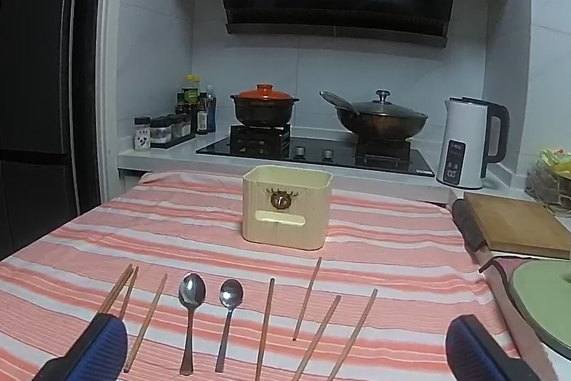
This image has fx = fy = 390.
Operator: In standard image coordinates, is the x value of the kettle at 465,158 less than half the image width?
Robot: No.
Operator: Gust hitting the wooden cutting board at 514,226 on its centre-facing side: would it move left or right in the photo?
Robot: Right.
